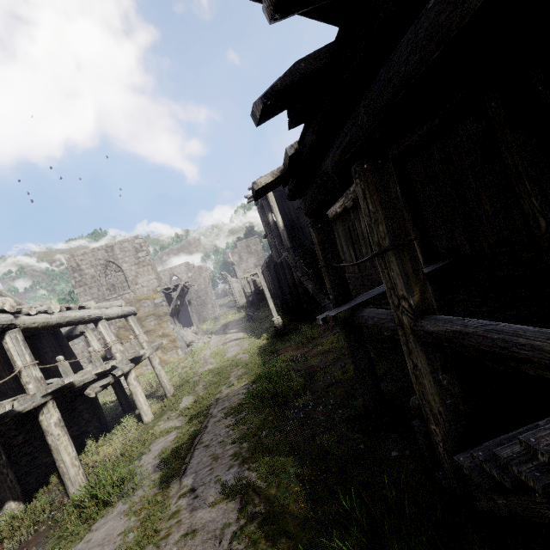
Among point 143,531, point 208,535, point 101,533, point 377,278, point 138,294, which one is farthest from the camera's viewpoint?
point 138,294

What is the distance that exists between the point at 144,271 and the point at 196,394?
15.0 m

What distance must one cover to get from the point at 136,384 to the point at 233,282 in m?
32.8

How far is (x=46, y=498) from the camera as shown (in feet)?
23.1

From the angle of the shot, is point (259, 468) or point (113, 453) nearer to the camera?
point (259, 468)

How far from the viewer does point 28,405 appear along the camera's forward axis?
659 cm

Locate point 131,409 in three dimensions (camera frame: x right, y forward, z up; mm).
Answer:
(-7288, 14008, -6851)

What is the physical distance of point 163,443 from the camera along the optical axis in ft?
25.6

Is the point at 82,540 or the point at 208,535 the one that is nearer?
the point at 208,535

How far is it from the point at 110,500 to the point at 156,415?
6.16m

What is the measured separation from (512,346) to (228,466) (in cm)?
544

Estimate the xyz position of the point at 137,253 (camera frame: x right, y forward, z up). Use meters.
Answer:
(-11.76, 23.45, 1.87)

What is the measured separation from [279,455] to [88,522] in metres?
3.89

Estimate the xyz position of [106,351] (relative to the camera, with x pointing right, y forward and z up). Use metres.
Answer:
(-13.43, 21.98, -6.08)

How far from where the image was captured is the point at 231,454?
19.0 feet

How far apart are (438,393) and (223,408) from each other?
24.5 feet

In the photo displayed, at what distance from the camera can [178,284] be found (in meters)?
24.5

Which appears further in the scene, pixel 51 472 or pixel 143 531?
pixel 51 472

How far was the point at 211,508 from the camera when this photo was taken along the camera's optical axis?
14.4 feet

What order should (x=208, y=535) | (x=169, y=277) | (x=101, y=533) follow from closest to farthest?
(x=208, y=535)
(x=101, y=533)
(x=169, y=277)

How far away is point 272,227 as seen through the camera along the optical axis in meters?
21.2

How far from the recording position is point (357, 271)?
9.09 m

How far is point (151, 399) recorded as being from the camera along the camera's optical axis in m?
15.0
